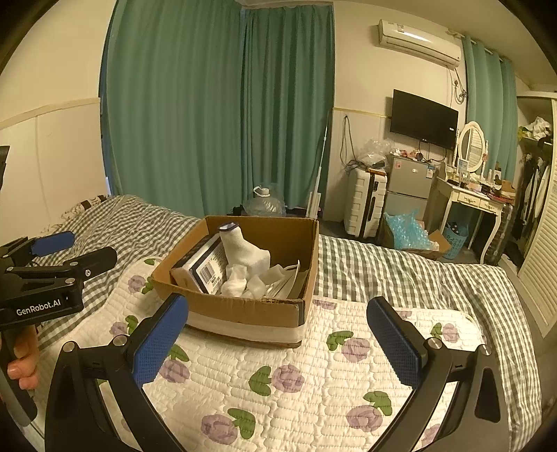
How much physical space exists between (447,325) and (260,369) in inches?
13.40

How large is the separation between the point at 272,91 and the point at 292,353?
223.4 cm

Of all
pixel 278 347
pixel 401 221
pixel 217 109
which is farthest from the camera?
pixel 217 109

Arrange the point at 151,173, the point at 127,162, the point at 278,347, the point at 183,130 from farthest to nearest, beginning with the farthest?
the point at 183,130 → the point at 151,173 → the point at 127,162 → the point at 278,347

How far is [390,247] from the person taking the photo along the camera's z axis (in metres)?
1.399

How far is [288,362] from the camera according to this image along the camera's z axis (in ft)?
0.852

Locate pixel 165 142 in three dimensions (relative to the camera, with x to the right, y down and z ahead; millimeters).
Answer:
(-695, -565, 1109)

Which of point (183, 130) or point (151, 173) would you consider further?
point (183, 130)

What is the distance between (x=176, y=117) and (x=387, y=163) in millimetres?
1599

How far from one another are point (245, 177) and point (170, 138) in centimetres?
114.4

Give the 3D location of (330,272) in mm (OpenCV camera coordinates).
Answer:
(106, 77, 419)

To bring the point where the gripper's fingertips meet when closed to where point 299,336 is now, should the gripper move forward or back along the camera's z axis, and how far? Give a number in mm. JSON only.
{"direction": "forward", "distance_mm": 129}

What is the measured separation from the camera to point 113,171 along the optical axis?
0.747m

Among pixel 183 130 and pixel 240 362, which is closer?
pixel 240 362

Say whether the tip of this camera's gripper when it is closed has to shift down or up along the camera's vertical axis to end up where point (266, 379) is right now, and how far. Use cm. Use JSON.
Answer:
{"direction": "down", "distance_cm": 15.6}

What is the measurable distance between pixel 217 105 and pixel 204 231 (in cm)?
158.5

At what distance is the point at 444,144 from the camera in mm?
1460

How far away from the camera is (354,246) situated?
49.1 cm

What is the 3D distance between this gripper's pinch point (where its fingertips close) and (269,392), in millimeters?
191

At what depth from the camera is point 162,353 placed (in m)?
0.067

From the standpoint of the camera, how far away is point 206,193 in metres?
1.678

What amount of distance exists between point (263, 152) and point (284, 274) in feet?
6.706

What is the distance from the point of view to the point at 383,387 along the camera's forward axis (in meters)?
0.212

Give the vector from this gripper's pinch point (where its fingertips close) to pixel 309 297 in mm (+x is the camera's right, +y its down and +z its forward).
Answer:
(37, 42, 125)

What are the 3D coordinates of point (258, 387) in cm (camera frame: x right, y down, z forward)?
(-2.6, 20.1, 22.6)

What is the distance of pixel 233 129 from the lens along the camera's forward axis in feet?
6.098
